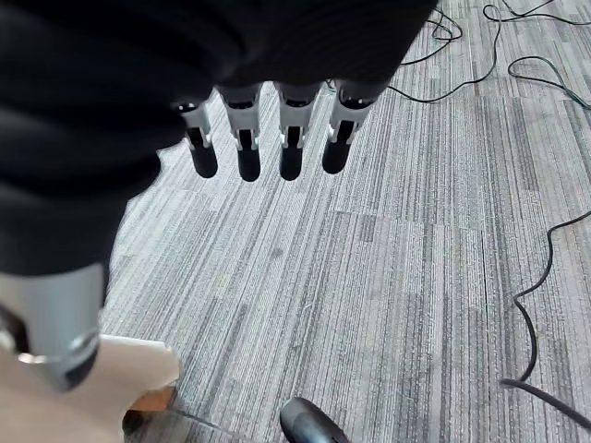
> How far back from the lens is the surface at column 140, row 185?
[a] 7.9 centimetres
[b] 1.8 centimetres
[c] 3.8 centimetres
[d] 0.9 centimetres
[a]
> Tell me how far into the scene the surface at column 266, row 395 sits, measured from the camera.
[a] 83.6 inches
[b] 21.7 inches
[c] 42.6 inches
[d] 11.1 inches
[b]
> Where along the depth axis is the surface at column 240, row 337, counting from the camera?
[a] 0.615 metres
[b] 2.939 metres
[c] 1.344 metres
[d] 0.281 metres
[a]
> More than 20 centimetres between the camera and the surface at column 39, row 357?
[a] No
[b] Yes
[a]
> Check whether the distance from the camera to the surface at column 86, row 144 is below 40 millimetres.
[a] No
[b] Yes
[a]
